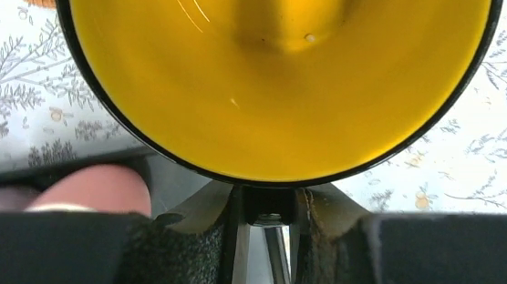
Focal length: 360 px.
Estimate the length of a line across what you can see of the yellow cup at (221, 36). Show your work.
True span ≈ 9.1 cm
Edges: (66, 36), (491, 36)
Apparent span = 491 - 66 = 425 px
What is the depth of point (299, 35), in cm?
14.9
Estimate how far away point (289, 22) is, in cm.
14.8
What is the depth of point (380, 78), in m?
0.102
